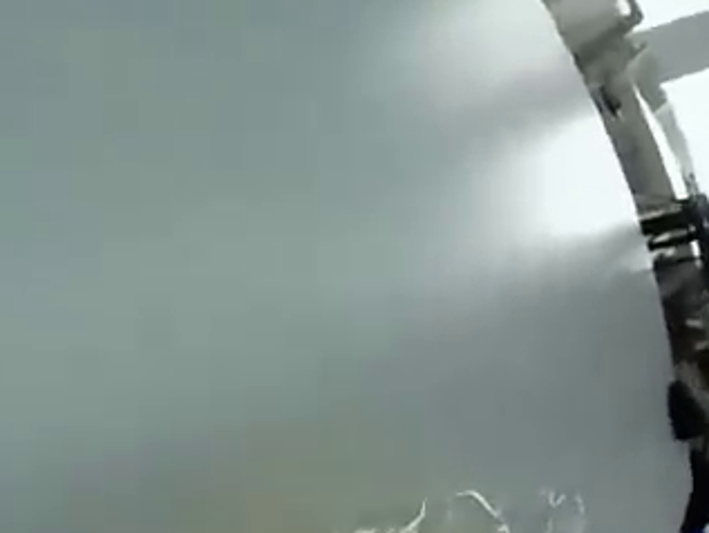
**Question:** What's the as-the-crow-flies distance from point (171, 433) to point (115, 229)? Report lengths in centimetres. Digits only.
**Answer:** 4.8

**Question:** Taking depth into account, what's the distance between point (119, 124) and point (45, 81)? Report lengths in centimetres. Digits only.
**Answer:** 2.5

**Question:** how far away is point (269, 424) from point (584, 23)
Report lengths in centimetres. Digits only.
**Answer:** 460.8

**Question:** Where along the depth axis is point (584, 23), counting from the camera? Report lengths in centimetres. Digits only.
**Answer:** 352.4

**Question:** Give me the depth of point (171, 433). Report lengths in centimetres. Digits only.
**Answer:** 9.3

